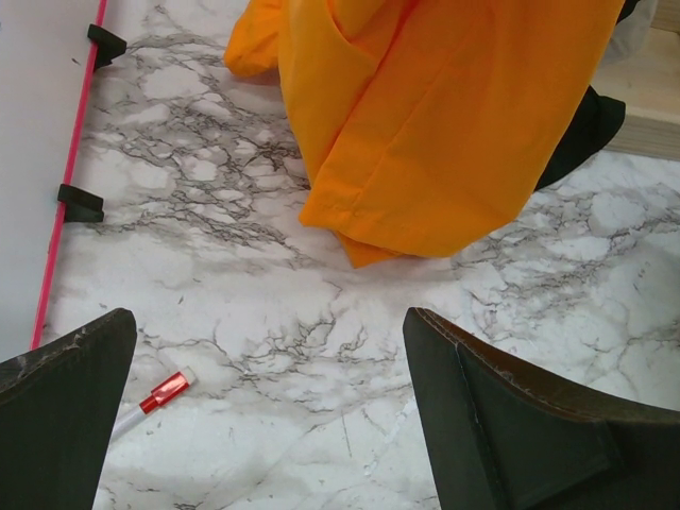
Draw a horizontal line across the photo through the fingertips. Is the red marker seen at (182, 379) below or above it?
Below.
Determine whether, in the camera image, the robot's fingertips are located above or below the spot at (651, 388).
Above.
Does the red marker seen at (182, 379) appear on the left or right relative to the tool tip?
Left.
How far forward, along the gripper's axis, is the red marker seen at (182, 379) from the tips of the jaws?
5.9 cm.
